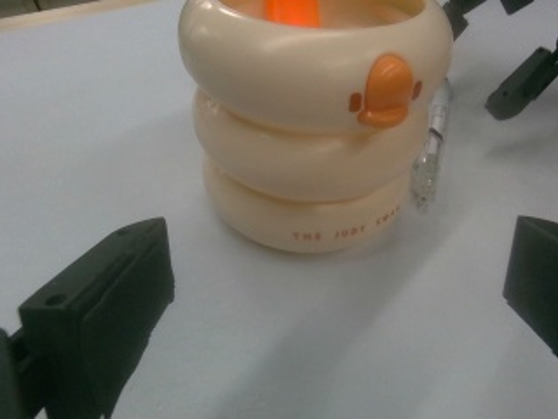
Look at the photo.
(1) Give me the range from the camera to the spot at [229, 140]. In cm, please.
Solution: 14.2 cm.
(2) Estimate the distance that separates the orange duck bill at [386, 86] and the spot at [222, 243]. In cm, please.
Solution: 10.8 cm.
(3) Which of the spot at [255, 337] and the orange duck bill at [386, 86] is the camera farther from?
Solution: The spot at [255, 337].
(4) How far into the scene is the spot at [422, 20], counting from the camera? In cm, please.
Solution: 12.1 cm.
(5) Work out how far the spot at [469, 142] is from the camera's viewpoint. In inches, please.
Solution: 9.5 in.
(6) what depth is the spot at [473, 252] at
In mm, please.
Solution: 180 mm.
